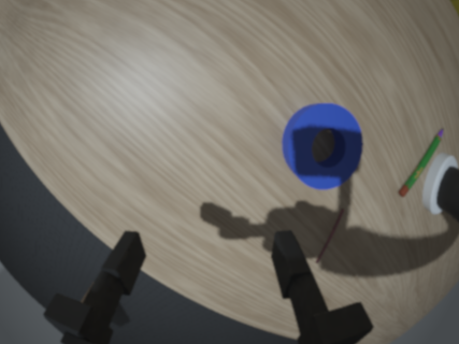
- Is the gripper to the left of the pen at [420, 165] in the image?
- Yep.
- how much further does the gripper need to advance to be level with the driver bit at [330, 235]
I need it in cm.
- 6.2 centimeters forward.
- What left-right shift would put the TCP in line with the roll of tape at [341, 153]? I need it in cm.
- 10.8 centimeters right.
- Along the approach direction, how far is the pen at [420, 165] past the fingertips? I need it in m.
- Around 0.056 meters forward.
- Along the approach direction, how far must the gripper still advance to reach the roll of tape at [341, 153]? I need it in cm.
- That'd be 5.5 centimeters.
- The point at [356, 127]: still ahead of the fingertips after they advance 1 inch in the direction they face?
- Yep.
